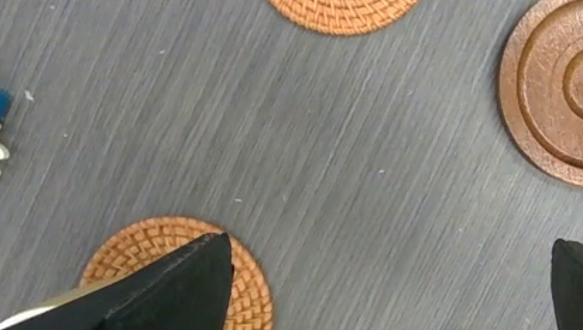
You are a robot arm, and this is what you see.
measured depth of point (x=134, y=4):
34.3 centimeters
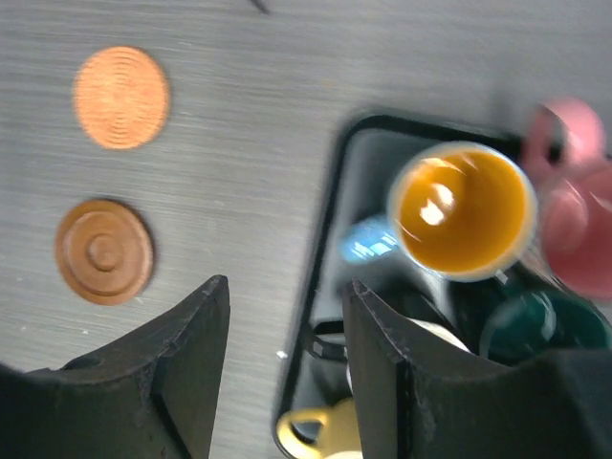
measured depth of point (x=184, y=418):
8.5 centimeters
